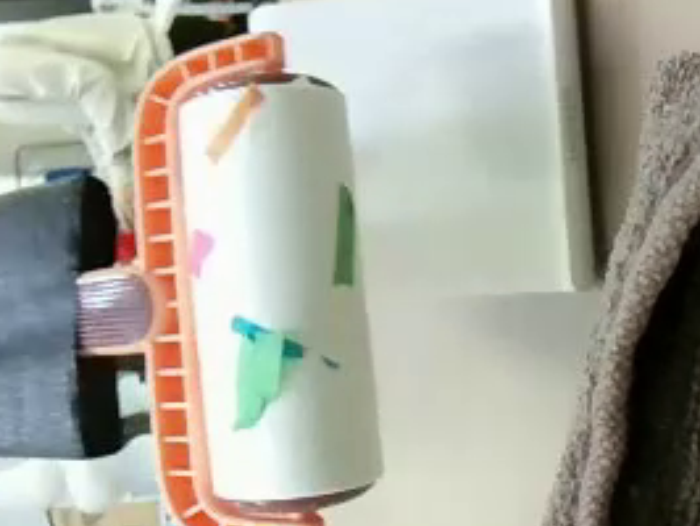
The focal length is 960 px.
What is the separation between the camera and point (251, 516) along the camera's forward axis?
22.5 cm

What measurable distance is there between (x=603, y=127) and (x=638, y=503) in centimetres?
19.9

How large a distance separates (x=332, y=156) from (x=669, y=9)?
10.4 cm

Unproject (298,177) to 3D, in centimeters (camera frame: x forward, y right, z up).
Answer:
(21.9, -1.2, 2.0)

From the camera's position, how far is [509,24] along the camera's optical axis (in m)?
0.293

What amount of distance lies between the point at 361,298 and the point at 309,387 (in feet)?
0.085

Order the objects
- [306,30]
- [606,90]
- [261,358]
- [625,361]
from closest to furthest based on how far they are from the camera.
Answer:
[625,361], [261,358], [606,90], [306,30]

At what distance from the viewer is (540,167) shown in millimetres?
287

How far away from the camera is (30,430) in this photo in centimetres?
26.4

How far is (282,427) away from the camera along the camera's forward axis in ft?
0.704

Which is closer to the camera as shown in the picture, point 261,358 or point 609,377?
point 609,377

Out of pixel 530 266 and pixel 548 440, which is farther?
pixel 548 440

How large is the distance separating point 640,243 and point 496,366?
0.934ft

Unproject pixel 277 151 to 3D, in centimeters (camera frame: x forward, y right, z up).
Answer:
(21.8, -1.7, 2.6)

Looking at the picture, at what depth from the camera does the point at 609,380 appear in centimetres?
10.3

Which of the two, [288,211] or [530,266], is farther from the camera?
[530,266]

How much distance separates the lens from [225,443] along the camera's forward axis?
0.219m

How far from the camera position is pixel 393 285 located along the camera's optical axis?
310 mm

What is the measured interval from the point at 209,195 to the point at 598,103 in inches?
5.24

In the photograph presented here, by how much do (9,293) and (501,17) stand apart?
172 millimetres

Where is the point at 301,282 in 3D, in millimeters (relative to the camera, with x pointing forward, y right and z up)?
(218, -11, -4)

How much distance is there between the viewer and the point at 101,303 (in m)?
0.254

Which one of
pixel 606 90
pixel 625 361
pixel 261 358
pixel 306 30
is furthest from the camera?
pixel 306 30
